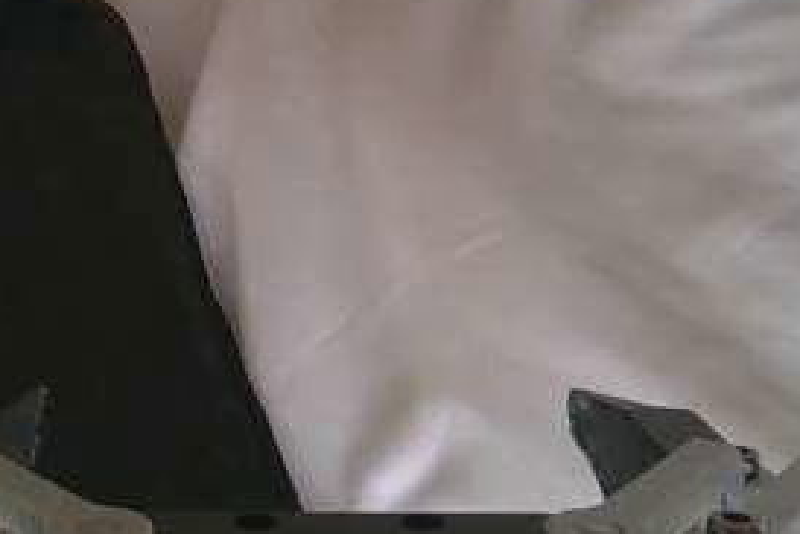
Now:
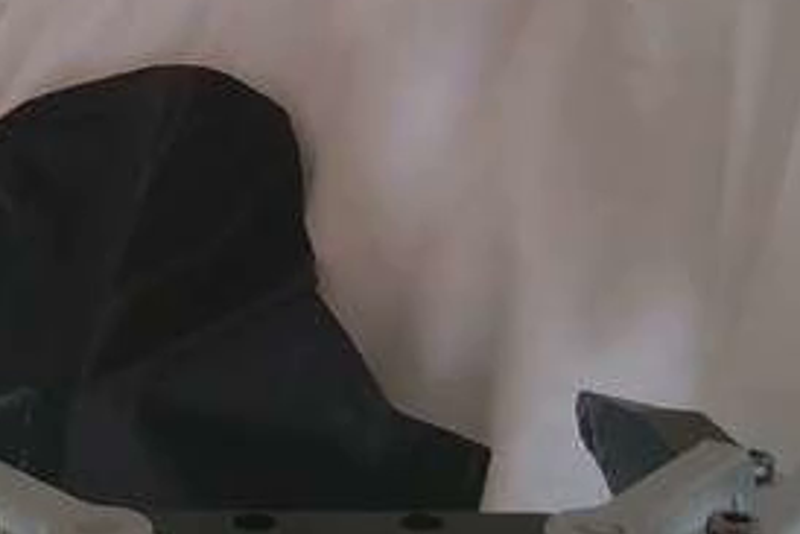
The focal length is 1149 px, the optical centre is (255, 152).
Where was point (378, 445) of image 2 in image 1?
out of view
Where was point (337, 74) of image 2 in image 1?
out of view
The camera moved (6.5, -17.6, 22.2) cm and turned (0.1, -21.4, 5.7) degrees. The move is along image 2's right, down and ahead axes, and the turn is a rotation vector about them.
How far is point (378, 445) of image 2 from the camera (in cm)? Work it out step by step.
In image 1: out of view, so can't triangulate
Estimated depth: about 25.4 cm
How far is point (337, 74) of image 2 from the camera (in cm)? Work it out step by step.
In image 1: out of view, so can't triangulate
Estimated depth: about 37.0 cm
